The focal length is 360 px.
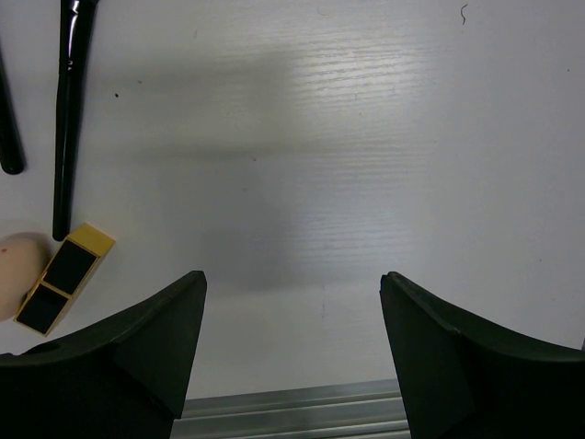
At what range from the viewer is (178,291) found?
0.116m

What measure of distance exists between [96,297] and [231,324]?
0.312ft

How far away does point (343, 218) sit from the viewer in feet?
0.785

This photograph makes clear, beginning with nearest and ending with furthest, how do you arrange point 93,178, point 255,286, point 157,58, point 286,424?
1. point 157,58
2. point 93,178
3. point 255,286
4. point 286,424

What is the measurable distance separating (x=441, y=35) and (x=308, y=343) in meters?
0.223

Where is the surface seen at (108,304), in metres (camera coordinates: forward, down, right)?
(0.253, 0.059, -0.128)

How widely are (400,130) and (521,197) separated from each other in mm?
99

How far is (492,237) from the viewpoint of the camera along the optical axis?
9.84 inches

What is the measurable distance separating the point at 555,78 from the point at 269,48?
173 millimetres

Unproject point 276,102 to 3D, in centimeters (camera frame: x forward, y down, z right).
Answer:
(21.2, -6.8, -0.9)

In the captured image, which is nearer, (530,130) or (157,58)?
(157,58)

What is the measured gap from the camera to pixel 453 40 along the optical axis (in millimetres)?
206

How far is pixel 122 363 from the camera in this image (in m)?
0.077

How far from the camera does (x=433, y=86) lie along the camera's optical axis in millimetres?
214

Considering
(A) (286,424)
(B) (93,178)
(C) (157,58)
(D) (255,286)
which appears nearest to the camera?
(C) (157,58)

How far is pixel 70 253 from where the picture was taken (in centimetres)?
21.5

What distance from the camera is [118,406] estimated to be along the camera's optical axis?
7.5 centimetres

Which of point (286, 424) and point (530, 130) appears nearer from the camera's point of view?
point (530, 130)

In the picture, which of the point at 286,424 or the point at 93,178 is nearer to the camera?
the point at 93,178

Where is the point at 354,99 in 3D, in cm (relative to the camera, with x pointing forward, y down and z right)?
(21.4, -7.1, 3.7)

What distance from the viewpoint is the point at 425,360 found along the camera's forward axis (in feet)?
0.317

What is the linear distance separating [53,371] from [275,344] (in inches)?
9.01

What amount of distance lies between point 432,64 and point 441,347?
0.179 meters
